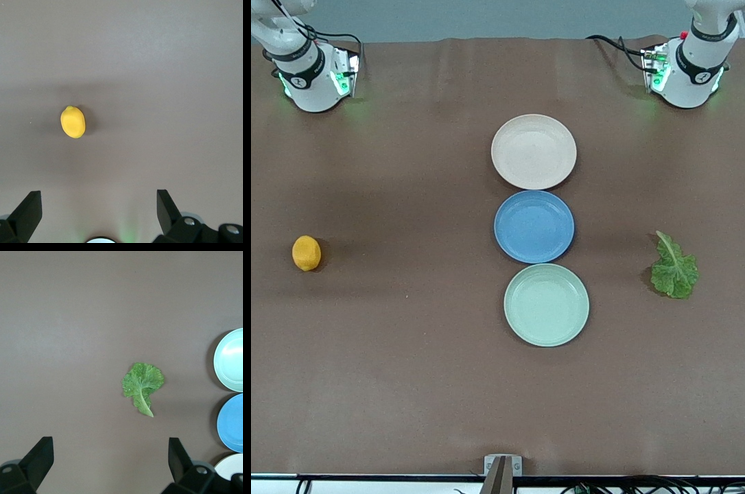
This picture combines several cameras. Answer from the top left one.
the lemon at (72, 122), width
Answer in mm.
Best guess: 65 millimetres.

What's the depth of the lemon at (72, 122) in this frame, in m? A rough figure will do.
Roughly 0.51 metres.

